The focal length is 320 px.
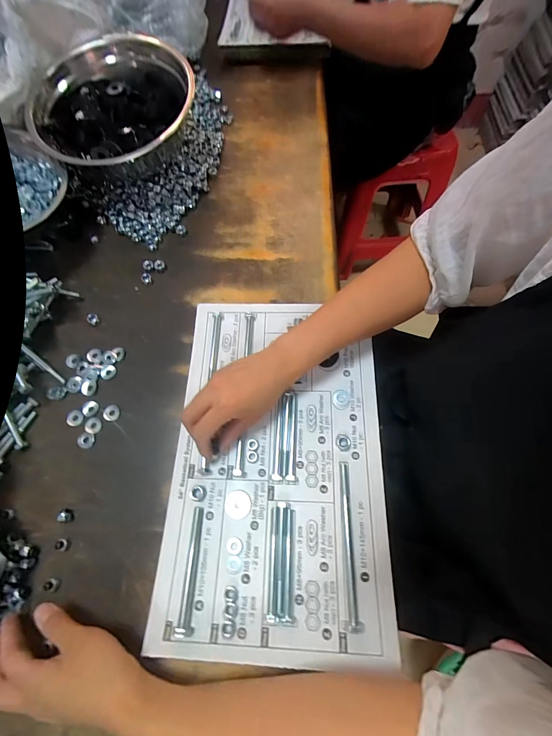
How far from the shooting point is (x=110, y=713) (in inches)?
9.89

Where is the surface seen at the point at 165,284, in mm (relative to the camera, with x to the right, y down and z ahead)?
(-170, -128, 497)

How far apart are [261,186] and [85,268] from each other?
326mm

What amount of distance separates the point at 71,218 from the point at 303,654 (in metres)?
0.689

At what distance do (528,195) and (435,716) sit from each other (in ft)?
1.179

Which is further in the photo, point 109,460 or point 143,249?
point 143,249

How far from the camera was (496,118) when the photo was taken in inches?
57.49

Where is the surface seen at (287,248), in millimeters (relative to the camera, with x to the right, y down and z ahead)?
(18, -190, 512)

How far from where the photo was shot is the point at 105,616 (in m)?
0.332

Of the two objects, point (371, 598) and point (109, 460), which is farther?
point (109, 460)

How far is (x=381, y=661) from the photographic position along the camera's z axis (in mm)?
294

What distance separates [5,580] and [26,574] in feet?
0.061

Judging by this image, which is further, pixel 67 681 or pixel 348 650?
pixel 348 650

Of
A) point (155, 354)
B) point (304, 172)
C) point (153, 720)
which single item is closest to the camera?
point (153, 720)

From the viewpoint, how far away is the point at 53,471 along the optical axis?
1.288 ft

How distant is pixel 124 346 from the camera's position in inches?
17.89

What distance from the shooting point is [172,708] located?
25.4 cm

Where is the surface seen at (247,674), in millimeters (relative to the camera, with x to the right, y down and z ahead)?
(-26, 284, 300)

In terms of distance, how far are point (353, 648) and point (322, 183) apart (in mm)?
647

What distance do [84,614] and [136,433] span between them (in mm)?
188

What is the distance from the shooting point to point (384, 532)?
1.126 feet

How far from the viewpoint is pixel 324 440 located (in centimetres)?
38.4

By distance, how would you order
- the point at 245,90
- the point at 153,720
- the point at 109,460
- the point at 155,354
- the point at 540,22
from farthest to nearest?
the point at 540,22
the point at 245,90
the point at 155,354
the point at 109,460
the point at 153,720
